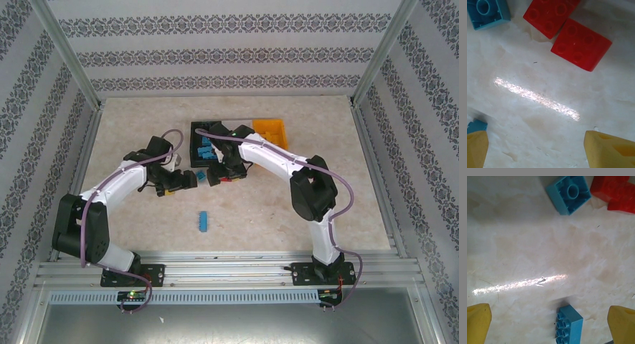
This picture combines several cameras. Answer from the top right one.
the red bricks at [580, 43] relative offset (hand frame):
1.5 inches right, 2.1 inches up, 2.1 inches forward
